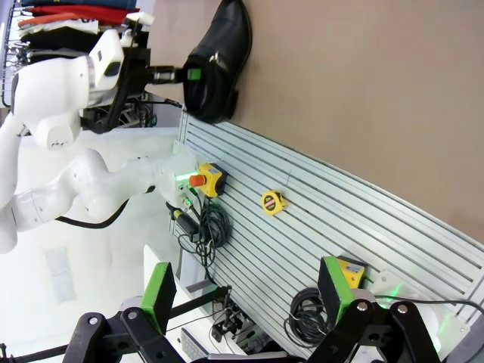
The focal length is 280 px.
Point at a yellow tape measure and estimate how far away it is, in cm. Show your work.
Position in the image: (271, 201)
Edge pixels: (267, 191), (278, 213)
Size in pixels = √((278 - 267)² + (213 - 191)²) = 25 px
True size ≈ 6.0 cm
Distance = focal length · true size / size in pixels = 280 · 6.0 / 25 = 67.2 cm
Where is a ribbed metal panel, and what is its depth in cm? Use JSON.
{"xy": [318, 219], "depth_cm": 60.9}
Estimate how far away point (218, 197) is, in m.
0.877
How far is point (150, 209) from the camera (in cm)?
219.6
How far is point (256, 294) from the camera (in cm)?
81.1
